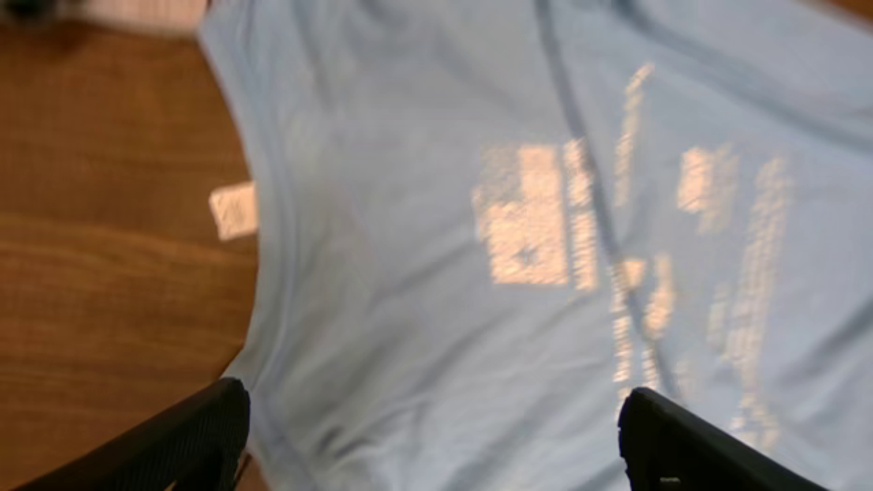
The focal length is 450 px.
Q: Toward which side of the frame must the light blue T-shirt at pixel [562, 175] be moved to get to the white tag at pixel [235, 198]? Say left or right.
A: Left
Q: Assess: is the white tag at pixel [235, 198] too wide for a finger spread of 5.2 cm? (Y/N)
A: N
